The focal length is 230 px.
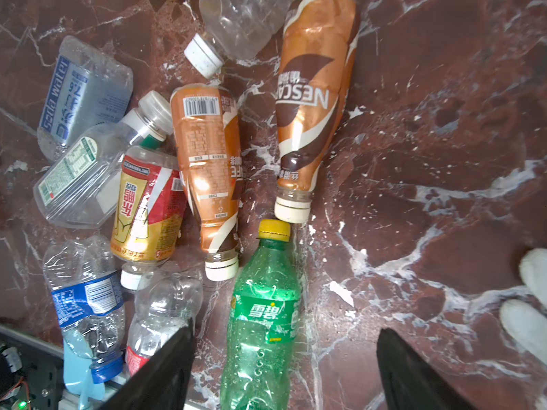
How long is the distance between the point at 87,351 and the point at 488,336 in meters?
0.409

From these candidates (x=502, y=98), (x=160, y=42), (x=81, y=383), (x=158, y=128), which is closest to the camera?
(x=502, y=98)

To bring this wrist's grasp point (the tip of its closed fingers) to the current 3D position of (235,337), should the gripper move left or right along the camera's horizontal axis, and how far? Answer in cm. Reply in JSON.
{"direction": "left", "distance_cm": 3.3}

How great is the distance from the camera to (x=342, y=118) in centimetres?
21.7

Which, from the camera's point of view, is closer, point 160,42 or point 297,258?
point 297,258

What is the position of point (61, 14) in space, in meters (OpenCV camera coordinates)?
(-0.297, -0.250, 0.339)

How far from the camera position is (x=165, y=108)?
0.243 meters

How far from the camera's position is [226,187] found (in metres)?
0.207

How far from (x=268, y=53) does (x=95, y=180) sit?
0.699ft

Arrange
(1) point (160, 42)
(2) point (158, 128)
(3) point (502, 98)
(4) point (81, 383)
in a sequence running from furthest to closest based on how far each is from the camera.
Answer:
(4) point (81, 383), (1) point (160, 42), (2) point (158, 128), (3) point (502, 98)

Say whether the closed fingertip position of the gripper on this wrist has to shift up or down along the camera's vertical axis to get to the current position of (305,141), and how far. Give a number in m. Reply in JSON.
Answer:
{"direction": "up", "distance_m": 0.097}

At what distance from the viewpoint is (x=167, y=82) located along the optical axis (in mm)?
281

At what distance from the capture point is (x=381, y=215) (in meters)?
0.206

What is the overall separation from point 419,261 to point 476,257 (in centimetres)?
4.2

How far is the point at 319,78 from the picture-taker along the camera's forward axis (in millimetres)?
167

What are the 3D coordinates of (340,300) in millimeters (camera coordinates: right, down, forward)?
(64, 85, 216)

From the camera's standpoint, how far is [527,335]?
0.167 m

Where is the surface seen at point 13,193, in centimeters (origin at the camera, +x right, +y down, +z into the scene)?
(-40.1, -1.7, 37.3)

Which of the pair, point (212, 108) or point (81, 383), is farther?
point (81, 383)

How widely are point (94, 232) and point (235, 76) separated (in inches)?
10.36

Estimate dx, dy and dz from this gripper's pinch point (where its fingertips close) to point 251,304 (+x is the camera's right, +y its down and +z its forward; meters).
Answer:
(-0.020, 0.024, 0.094)

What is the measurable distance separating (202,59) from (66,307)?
11.40 inches

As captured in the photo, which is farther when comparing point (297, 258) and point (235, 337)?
point (297, 258)

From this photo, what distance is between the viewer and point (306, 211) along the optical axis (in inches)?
7.87

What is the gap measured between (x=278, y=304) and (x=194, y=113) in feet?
0.526

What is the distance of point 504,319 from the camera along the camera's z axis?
0.171 meters

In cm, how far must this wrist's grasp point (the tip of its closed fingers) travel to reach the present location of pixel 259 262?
10.9
